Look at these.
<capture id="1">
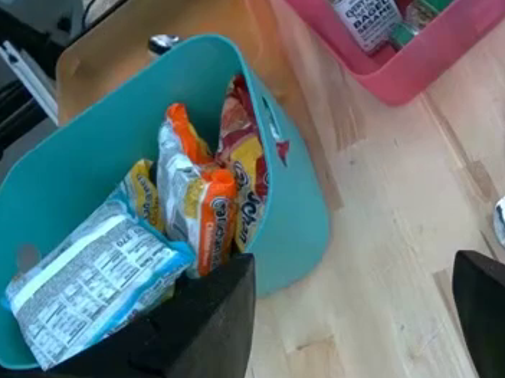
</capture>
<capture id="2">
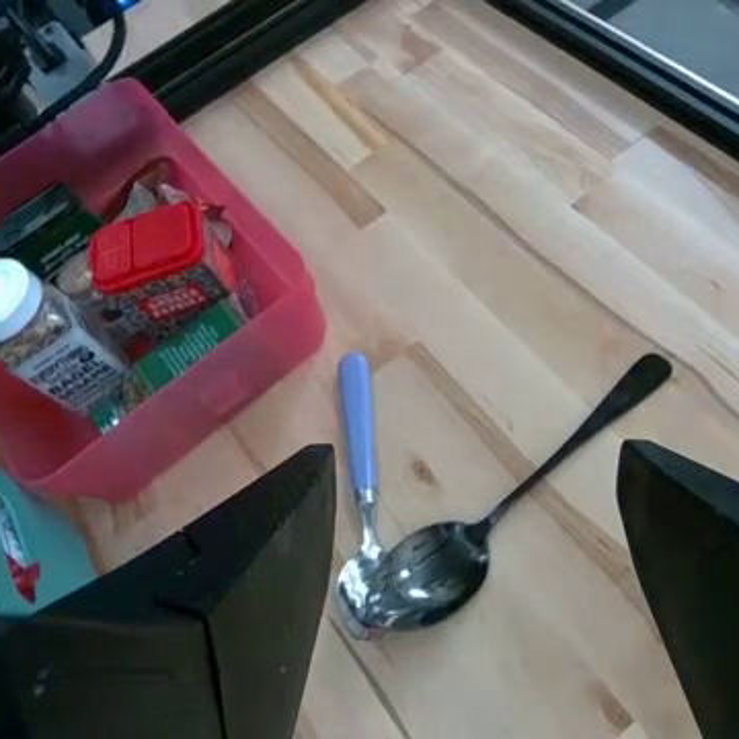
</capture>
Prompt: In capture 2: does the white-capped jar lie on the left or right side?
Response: Left

